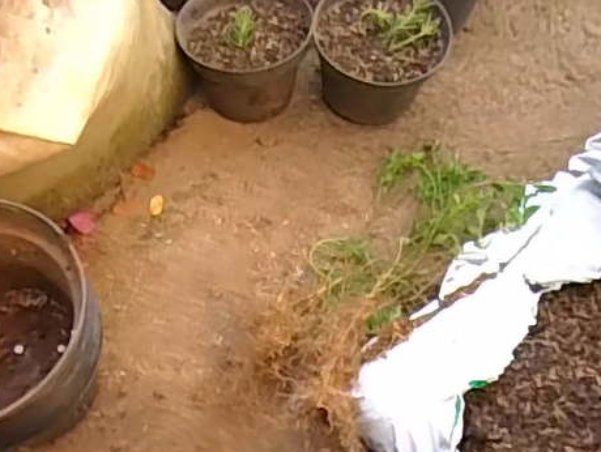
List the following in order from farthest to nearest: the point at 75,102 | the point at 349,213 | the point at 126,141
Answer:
the point at 349,213 → the point at 126,141 → the point at 75,102

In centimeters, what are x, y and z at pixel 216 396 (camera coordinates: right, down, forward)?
(-8.1, 16.4, 71.5)

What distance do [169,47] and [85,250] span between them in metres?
0.228

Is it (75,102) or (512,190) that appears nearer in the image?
(75,102)

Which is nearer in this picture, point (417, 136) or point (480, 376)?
point (480, 376)

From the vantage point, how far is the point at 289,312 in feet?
2.259

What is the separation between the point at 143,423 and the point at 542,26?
685mm

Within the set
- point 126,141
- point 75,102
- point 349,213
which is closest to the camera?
point 75,102

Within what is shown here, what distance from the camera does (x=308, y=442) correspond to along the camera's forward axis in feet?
2.338

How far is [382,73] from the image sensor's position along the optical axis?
78.7cm

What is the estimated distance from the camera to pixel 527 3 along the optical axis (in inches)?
38.42

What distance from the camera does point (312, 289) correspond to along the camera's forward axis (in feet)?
2.370

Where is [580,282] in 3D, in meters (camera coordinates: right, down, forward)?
(0.261, 0.053, 0.707)

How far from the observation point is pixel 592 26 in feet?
3.156

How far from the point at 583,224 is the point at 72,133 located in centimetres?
50.2

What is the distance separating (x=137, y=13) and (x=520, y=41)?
49.9 cm

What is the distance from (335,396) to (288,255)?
0.189m

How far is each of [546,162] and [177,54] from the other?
1.429 ft

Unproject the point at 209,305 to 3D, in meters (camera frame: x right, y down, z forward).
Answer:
(-0.093, 0.081, 0.765)

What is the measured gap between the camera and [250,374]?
0.710 metres

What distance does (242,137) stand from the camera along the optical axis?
2.797ft

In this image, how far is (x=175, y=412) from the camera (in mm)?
709

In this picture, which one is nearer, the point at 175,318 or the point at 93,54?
the point at 93,54
